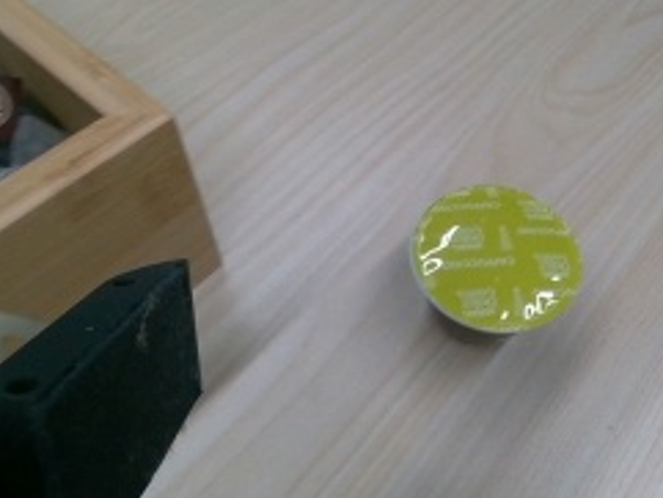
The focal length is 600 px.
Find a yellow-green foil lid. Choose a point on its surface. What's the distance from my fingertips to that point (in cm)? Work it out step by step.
Where the fingertips would meet: at (455, 298), depth ≈ 11.4 cm
Yellow-green foil lid: at (496, 260), depth ≈ 18.6 cm
Ahead = object depth - fingertip depth = 18.6 - 11.4 = 7.2 cm
Right of the fingertips ≈ 1.9 cm
Down from the fingertips ≈ -0.7 cm
Straight-line distance = √(ahead² + right² + down²) = √(7.2² + 1.9² + (-0.7)²) = 7.5 cm
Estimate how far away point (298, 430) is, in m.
0.19
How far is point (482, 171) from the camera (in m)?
0.25
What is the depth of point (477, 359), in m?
0.21
